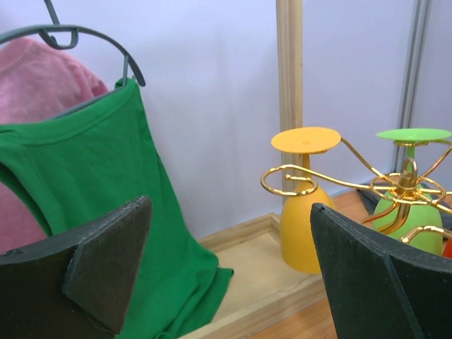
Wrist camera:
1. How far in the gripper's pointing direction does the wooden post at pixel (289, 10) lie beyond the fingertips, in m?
about 0.36 meters
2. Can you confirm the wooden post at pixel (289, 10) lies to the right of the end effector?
yes
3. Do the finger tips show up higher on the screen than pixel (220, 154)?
no
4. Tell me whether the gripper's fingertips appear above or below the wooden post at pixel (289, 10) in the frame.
below
